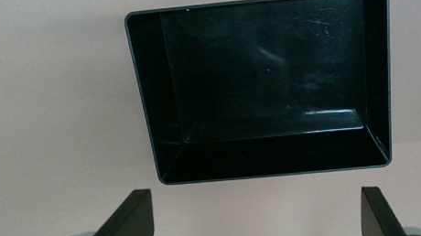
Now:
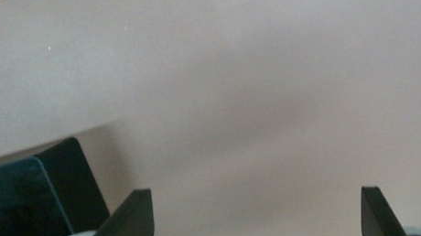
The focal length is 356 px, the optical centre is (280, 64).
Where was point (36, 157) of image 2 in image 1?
out of view
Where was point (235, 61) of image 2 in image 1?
hidden
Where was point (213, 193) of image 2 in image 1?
[104, 139]
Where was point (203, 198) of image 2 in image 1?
[92, 141]
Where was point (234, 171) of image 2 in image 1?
[131, 122]
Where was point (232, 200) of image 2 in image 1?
[122, 151]
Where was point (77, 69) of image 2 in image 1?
out of view
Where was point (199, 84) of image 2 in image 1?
[115, 22]
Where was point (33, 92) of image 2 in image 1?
out of view
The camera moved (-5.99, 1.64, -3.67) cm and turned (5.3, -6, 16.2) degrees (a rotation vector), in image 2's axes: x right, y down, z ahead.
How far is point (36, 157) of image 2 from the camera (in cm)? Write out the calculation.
Match in image 1: out of view, so can't triangulate
Depth by eye ≈ 50.9 cm
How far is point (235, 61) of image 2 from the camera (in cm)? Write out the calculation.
Match in image 1: hidden, so can't triangulate
Depth by eye ≈ 58.5 cm
